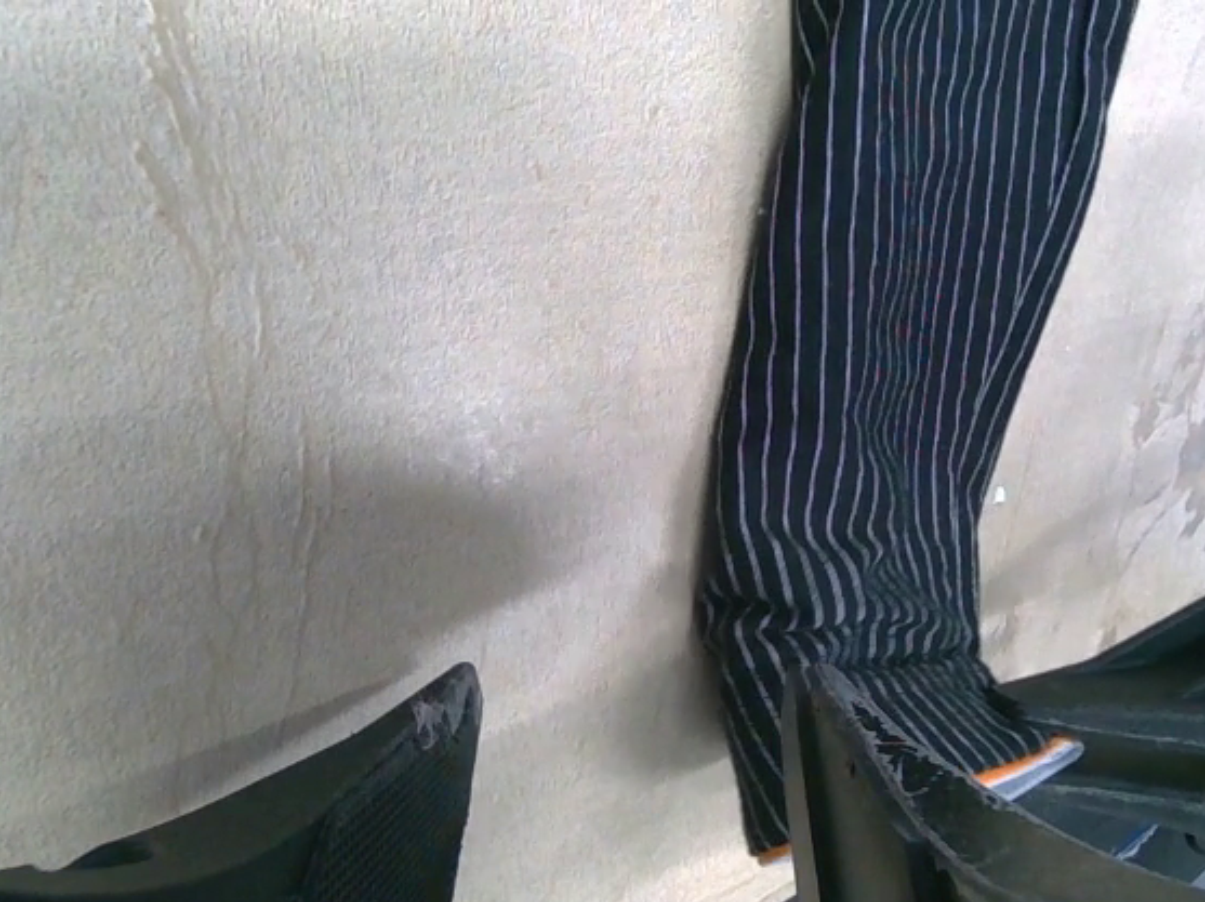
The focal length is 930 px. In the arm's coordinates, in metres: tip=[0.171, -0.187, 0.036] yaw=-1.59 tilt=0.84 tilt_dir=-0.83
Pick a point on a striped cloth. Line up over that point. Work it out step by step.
Striped cloth: pixel (931, 189)
Where the gripper would land: (548, 624)
Offset right in the image ≈ 0.087 m
Offset up in the image ≈ 0.080 m
Image right, in the arm's axes = (cos(yaw), sin(yaw)) = (cos(-1.59), sin(-1.59)) = (-0.019, -1.000)
Image up, in the arm's axes = (-sin(yaw), cos(yaw)) = (1.000, -0.019)
Move = offset right × image right + offset up × image up = 0.087 × (-0.019, -1.000) + 0.080 × (1.000, -0.019) = (0.078, -0.089) m
Goal = tip + move = (0.171, -0.187) + (0.078, -0.089) = (0.249, -0.276) m
Length of the move = √(0.078² + (-0.089)²) = 0.118 m
Lined up already (within 0.02 m)? 0.118 ≥ 0.02, so no
